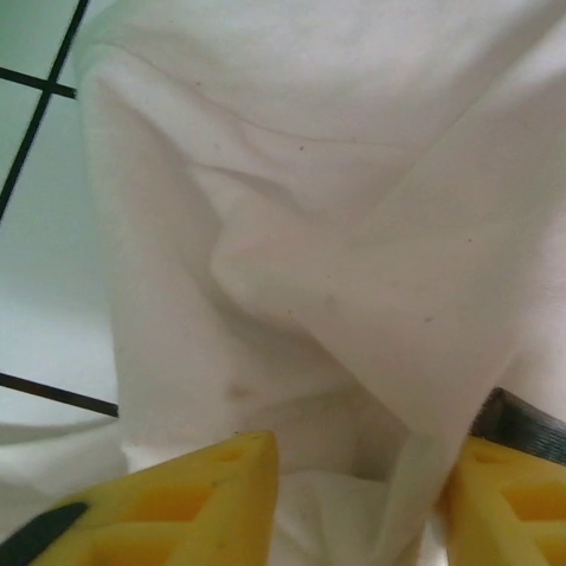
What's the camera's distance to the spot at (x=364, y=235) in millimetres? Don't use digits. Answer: one hundred forty-five millimetres
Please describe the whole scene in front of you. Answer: A pale, rumpled piece of fabric with a few small dark specks fills most of the view. Behind it on the left is a light surface crossed by dark lines, like tiles. Two yellow gripper fingers reach in from the bottom, with some of the fabric bunched up near them.
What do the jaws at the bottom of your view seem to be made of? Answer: Plastic, by the look of it
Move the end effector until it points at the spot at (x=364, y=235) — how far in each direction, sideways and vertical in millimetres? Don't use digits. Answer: right: three millimetres; up: twenty-two millimetres
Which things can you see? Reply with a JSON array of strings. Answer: ["pale rumpled fabric", "light surface with dark lines", "two yellow gripper fingers", "dark textured piece by the right finger"]
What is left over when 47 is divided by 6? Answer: 5
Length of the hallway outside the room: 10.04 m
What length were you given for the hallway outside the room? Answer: 10.04 m
